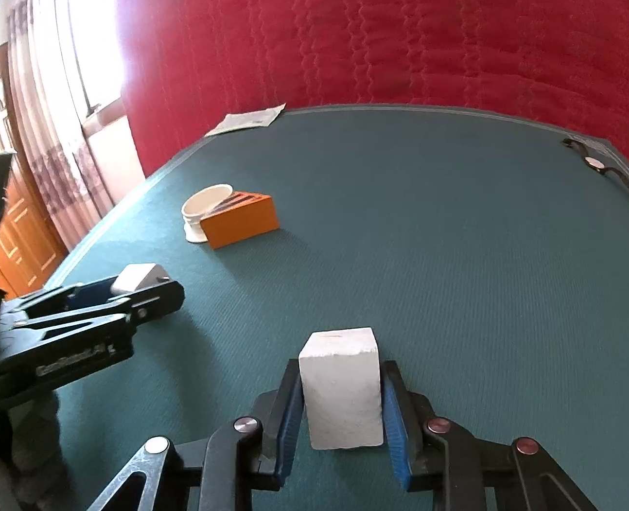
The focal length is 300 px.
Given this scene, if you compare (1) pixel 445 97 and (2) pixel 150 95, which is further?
(2) pixel 150 95

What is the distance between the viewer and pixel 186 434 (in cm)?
11.9

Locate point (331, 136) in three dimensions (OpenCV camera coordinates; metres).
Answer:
(0.020, -0.157, 0.375)

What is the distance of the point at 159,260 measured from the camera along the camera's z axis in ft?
0.78

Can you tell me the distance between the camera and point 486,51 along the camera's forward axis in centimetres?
35.6

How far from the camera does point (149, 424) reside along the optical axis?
4.90 inches

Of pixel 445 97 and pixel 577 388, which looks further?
pixel 445 97

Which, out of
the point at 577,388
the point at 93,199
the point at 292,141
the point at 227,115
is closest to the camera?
the point at 577,388

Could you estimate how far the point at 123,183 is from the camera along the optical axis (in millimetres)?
1546

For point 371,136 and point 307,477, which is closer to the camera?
point 307,477

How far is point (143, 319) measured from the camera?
5.45 inches

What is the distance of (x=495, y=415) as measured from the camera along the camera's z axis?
9.8 cm

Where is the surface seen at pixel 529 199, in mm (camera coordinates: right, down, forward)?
(184, -55, 210)

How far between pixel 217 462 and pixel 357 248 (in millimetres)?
159

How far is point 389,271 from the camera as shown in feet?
0.58

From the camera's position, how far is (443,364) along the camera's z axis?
124 mm

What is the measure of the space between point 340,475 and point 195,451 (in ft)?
0.21

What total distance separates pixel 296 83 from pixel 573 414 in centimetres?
62.6

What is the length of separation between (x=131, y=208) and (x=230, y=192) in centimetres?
20.7

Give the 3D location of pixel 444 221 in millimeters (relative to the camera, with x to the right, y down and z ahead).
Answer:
(93, -26, 204)

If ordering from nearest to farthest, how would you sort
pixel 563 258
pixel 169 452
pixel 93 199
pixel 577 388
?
1. pixel 169 452
2. pixel 577 388
3. pixel 563 258
4. pixel 93 199

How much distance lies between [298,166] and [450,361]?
0.845 ft

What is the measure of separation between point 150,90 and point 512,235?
0.88m
